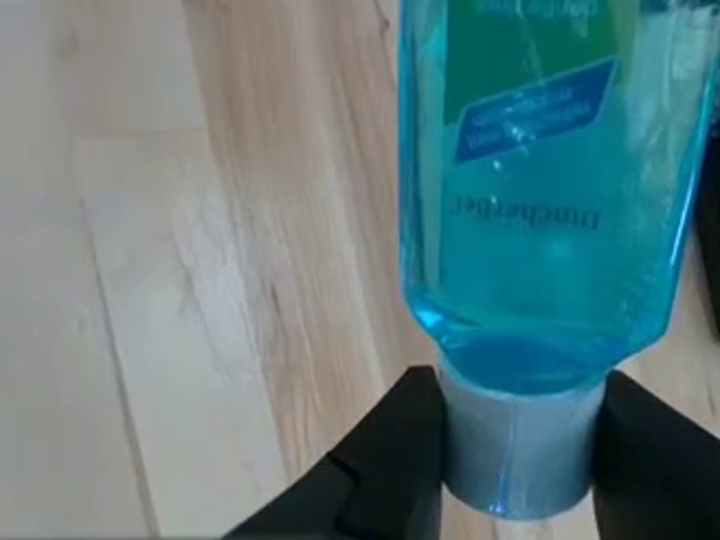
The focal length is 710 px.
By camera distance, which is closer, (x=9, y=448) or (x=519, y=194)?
(x=519, y=194)

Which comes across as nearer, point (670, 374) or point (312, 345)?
point (312, 345)

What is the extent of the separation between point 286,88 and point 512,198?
20.9cm

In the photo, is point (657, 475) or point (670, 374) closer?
point (657, 475)

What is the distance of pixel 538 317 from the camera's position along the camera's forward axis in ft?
0.246

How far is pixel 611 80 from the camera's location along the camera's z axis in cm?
6.6

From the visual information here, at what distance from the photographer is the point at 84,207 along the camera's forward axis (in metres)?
0.237

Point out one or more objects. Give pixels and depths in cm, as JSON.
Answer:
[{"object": "translucent blue plastic bottle", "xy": [563, 99], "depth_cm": 6.8}]

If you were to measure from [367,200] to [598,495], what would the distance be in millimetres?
197

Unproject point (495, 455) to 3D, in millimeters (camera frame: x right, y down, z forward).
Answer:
(16, 22, 84)

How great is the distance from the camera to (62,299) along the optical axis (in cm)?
23.1

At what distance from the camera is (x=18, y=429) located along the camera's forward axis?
222 mm

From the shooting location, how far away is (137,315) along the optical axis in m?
0.239

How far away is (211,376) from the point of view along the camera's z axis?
9.69 inches

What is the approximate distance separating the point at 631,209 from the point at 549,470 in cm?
3.4

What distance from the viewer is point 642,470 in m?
0.074

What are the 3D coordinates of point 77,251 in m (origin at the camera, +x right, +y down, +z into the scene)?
(-0.087, -0.006, 0.234)

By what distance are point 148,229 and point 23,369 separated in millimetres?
56
